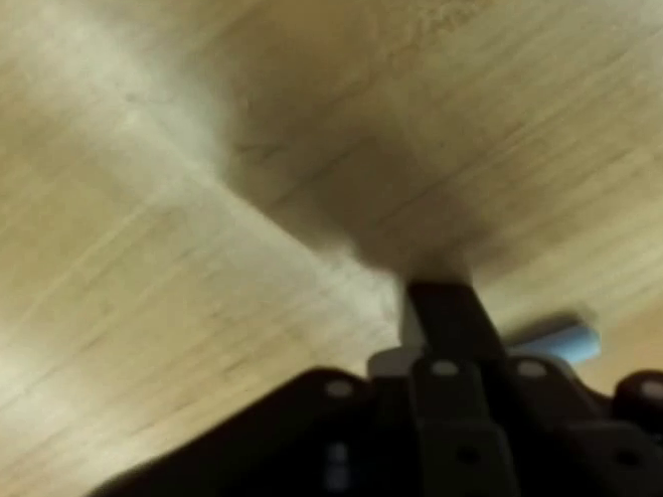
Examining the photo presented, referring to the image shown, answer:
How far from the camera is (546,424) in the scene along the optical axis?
109mm

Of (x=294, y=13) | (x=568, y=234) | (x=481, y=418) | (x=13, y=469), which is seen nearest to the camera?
(x=481, y=418)

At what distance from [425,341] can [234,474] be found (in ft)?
0.180

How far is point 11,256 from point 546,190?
4.59 inches

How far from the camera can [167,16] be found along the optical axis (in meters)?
0.138

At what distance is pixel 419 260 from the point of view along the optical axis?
0.162 meters

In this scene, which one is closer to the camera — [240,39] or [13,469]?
[240,39]

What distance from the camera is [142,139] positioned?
0.149 metres

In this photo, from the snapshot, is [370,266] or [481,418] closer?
[481,418]

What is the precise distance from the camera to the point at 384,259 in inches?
6.38

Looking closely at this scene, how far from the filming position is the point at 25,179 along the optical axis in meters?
0.154

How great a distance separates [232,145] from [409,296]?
5.1cm

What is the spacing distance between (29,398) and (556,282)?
5.08 inches

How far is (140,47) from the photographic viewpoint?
0.461ft

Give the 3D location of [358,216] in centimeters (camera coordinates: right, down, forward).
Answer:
(0.6, -0.7, 15.7)

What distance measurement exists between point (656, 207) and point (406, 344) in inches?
2.34

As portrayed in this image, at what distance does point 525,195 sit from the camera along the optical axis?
0.508ft

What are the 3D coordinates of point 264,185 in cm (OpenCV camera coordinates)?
(-1.4, -1.3, 15.4)

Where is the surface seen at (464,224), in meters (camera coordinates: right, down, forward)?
(0.028, -0.005, 0.158)

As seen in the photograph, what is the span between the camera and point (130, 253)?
0.162m

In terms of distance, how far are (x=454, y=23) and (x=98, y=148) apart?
0.075m

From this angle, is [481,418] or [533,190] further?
[533,190]

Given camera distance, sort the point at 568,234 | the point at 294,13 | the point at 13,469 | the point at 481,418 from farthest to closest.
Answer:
the point at 13,469, the point at 568,234, the point at 294,13, the point at 481,418
